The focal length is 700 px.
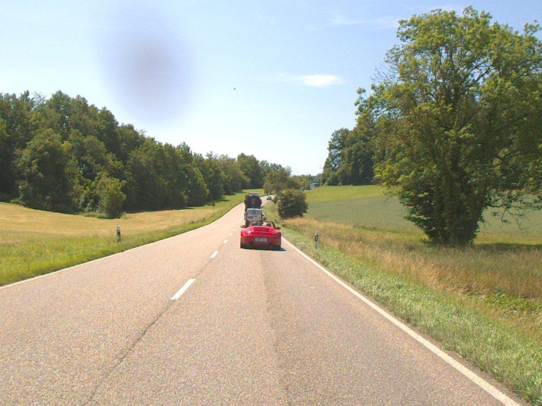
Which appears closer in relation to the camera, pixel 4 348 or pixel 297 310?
pixel 4 348

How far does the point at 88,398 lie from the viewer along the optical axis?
582 cm

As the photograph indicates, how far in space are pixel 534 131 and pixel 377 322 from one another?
53271 millimetres

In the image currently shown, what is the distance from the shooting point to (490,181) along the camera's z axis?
191ft

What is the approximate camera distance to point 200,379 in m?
6.41

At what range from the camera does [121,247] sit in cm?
2798

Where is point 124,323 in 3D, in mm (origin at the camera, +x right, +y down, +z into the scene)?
(-2037, 1595, 9657)

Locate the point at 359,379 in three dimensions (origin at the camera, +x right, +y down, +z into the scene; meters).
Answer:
(0.85, 1.61, 6.61)

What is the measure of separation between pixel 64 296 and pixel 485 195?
5095cm

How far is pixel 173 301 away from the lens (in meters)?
12.2

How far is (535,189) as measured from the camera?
174 feet

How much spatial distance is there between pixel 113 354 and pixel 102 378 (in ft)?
3.71

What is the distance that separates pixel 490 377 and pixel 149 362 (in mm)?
3427

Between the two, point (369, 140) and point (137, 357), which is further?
point (369, 140)

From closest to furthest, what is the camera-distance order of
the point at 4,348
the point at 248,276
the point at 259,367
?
the point at 259,367 < the point at 4,348 < the point at 248,276

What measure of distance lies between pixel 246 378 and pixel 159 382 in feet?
2.64

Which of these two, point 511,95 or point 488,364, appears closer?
point 488,364

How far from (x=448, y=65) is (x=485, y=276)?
31.3 m

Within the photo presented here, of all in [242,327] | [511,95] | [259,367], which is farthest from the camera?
[511,95]

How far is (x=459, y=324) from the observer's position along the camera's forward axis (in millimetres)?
9141

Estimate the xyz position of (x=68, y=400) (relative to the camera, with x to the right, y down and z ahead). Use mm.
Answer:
(-1651, 1534, 5669)

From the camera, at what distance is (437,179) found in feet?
204

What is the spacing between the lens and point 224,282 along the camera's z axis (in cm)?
1583
